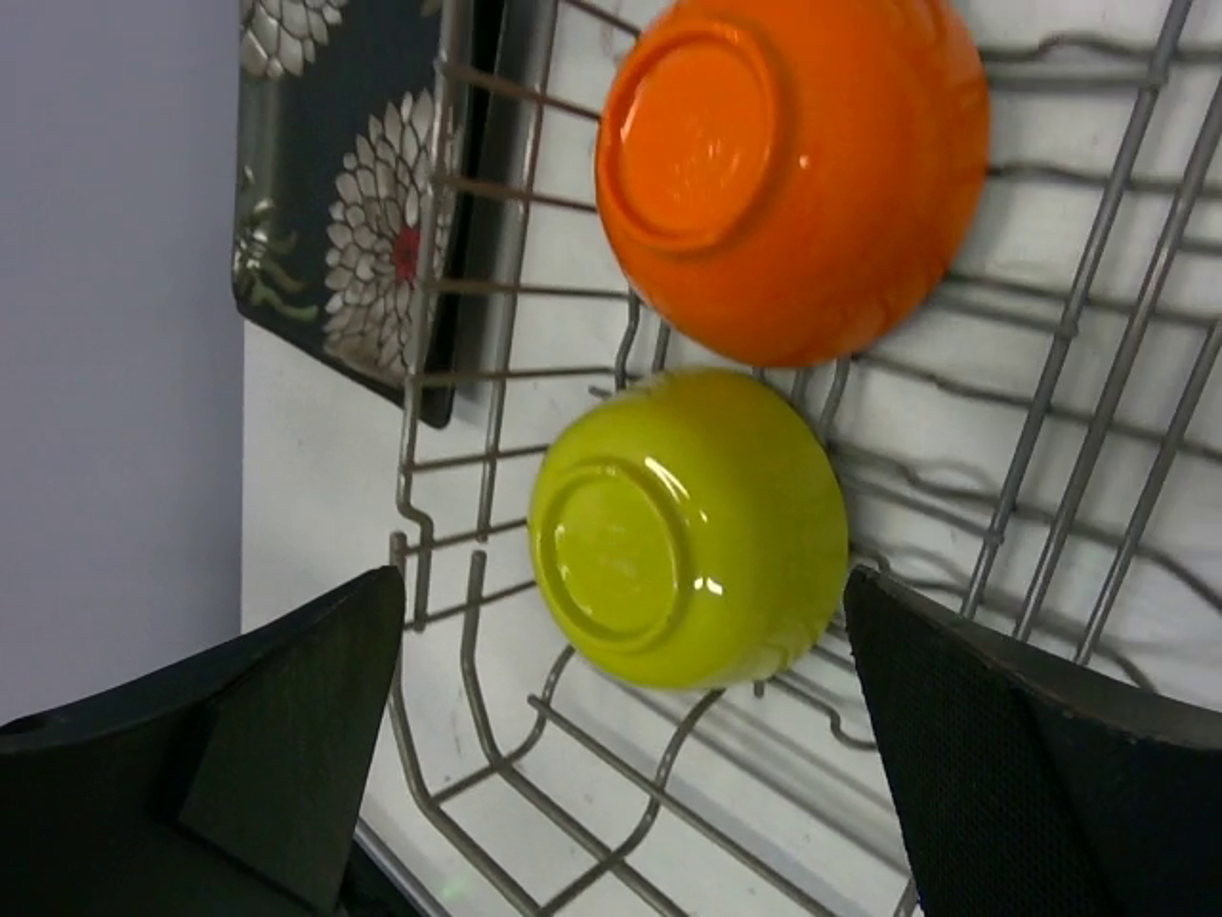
[request] Which side edge of the frame is the rack at pixel (1016, 482) farthest from: right or left?
[reply] left
[request] Poking the flowered plate at pixel (337, 71) so it moves toward the image's vertical centre line: left or right side?
[reply] left
[request] After the wrist spins the camera 180 degrees about its viewing axis, where does the flowered plate at pixel (337, 71) appear, left or right?
[reply] right
[request] Where, right or left, would the rack at pixel (1016, 482) be in a left-right mirrored copy of the picture?
[reply] left
